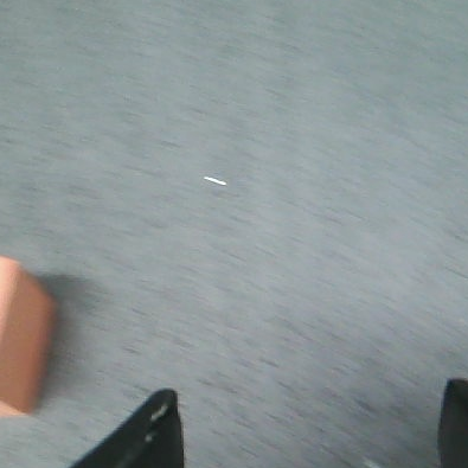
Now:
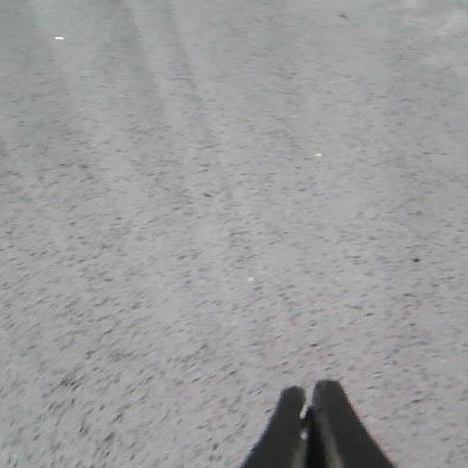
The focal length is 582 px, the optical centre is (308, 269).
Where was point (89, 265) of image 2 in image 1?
out of view
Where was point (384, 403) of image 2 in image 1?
out of view
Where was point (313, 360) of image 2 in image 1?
out of view
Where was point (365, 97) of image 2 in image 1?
out of view
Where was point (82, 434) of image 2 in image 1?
out of view
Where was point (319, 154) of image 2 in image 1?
out of view
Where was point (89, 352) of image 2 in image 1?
out of view
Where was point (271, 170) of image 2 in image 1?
hidden
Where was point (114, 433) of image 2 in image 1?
out of view
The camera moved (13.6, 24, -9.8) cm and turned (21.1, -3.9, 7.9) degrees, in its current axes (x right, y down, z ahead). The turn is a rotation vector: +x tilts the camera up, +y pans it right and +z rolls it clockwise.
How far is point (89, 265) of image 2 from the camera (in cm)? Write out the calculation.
In image 1: out of view, so can't triangulate
Estimated depth ≈ 29.8 cm
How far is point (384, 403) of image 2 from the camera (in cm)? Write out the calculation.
In image 1: out of view, so can't triangulate
Estimated depth ≈ 23.3 cm
